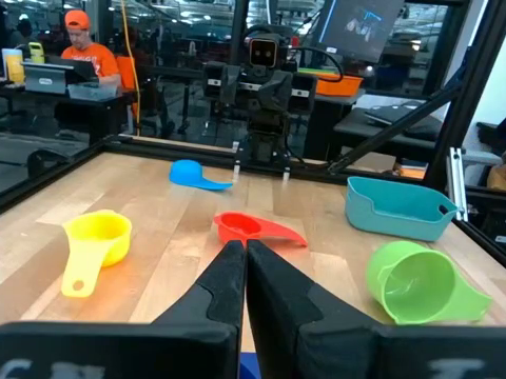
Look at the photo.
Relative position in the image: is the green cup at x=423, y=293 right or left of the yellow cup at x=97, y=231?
Right.
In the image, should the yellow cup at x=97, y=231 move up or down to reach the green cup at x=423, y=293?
Down.
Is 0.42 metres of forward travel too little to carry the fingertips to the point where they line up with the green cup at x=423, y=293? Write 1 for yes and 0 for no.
0
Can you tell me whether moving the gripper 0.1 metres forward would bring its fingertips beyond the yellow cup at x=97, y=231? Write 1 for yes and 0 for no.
0
